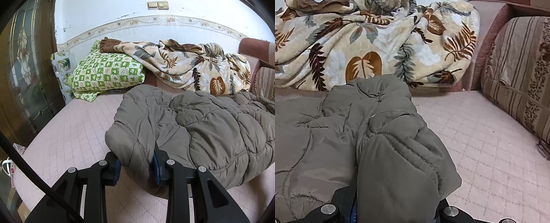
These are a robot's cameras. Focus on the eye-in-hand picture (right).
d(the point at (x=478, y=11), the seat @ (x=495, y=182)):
25.2in.
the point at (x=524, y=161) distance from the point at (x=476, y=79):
15.8in.
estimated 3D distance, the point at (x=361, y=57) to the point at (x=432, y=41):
9.9in.
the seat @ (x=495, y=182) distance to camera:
12.5in.
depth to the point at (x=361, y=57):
21.3in.
